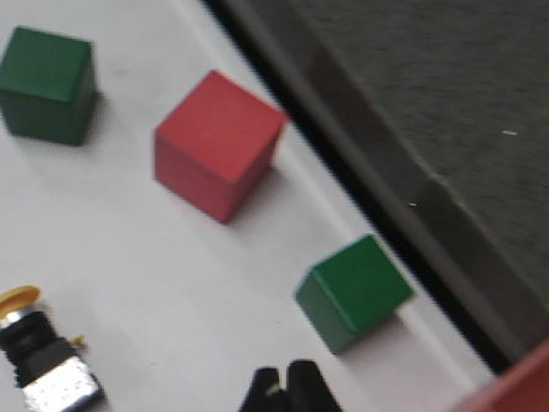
open gripper how much for the red cube at [216, 142]? Give it in inches. Roughly is fine. Digits only.
=> 3
Judging from the image, how far is the red cube at [216, 142] from the green cube at [45, 80]? Give it in inches. Roughly is fine. Digits only.
=> 4
Find the distance between the green cube at [45, 80] and the camera. Give it in inches. Roughly is fine. Digits only.
=> 15
